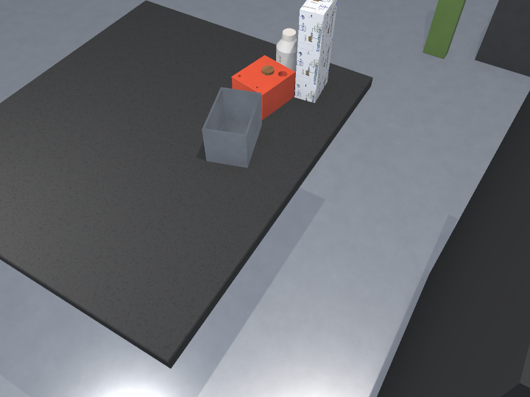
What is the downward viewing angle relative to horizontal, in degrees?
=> 52 deg
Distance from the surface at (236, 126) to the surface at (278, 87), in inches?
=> 5 in
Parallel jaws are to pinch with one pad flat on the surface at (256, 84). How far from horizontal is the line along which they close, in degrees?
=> 90 deg
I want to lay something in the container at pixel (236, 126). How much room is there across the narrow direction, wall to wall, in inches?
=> 3 in
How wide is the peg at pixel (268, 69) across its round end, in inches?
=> 1 in
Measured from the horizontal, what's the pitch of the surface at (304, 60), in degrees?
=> 90 deg
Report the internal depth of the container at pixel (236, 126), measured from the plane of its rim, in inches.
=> 3 in
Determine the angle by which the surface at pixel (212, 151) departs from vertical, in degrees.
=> 0 deg
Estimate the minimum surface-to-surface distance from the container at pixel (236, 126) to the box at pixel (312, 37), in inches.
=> 5 in
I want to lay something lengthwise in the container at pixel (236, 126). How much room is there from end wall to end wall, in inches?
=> 5 in
